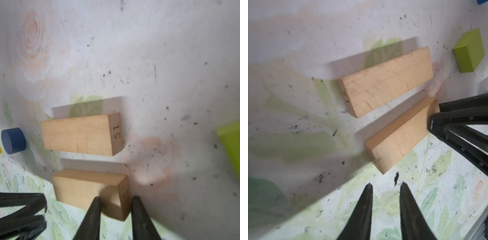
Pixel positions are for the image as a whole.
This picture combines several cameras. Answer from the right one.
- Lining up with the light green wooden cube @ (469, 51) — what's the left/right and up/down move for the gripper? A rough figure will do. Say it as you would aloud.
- Right eighty-six millimetres / up eighty-one millimetres
